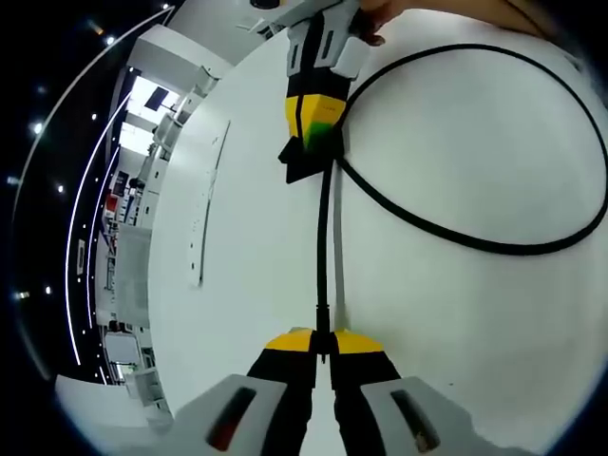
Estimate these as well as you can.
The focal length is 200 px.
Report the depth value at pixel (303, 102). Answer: 0.120 m
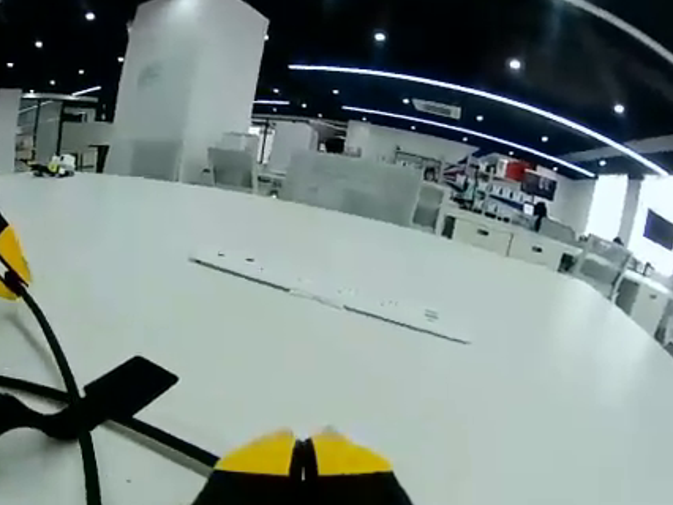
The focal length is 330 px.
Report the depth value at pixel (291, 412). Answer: 0.149 m
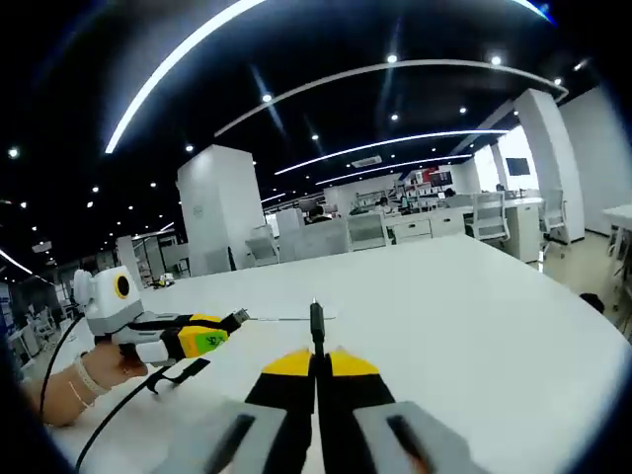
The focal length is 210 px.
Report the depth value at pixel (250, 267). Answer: 2.968 m
